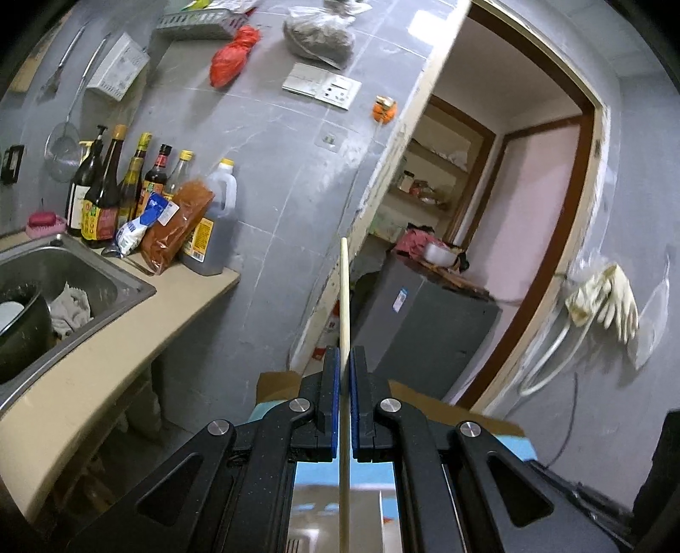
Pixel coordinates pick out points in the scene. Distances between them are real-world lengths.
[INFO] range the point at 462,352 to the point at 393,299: 0.441 meters
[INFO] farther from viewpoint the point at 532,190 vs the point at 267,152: the point at 532,190
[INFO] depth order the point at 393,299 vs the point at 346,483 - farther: the point at 393,299
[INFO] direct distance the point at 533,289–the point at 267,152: 0.964 meters
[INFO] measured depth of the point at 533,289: 0.772 meters
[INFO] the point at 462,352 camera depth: 1.154 meters
